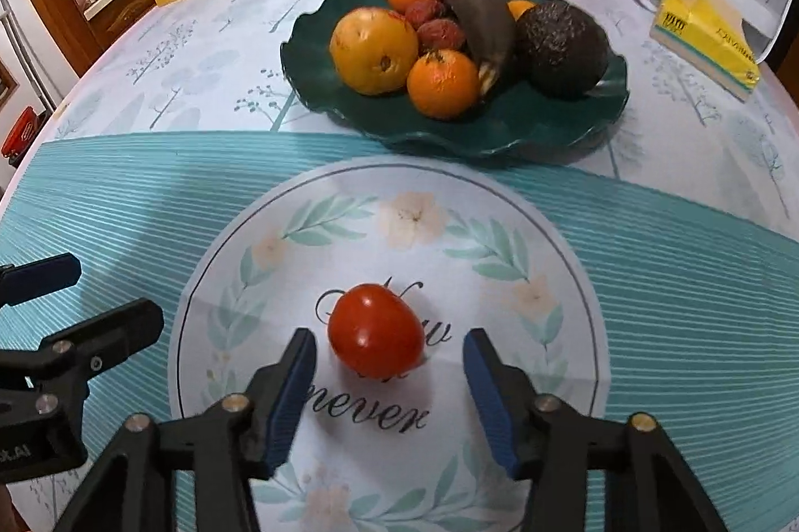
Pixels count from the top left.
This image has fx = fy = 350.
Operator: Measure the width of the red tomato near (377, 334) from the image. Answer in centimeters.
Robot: 3.6 centimeters
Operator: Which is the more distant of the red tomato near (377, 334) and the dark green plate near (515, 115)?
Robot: the dark green plate
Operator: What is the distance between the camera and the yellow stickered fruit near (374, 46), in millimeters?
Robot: 161 millimeters
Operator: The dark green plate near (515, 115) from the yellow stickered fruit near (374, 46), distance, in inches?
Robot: 3.5 inches
